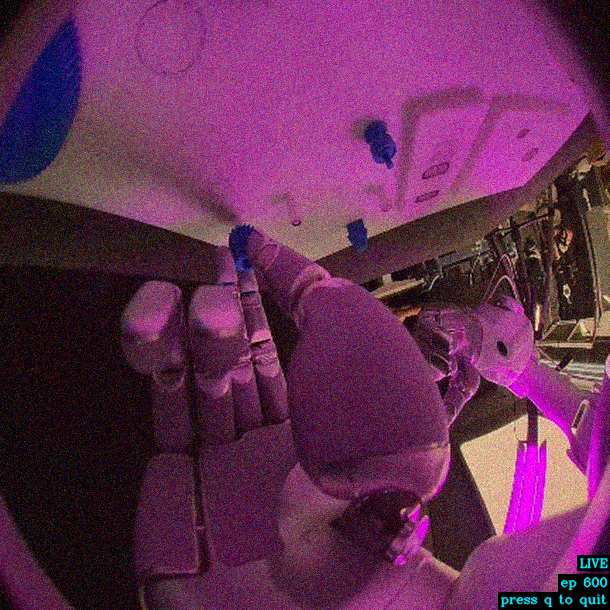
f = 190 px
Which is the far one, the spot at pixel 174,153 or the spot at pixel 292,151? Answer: The spot at pixel 292,151
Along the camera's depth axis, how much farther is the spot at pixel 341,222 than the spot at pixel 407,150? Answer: About 8.6 centimeters
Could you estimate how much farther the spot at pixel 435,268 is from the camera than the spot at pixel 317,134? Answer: About 109.8 centimeters
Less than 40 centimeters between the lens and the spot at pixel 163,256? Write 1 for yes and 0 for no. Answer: 1
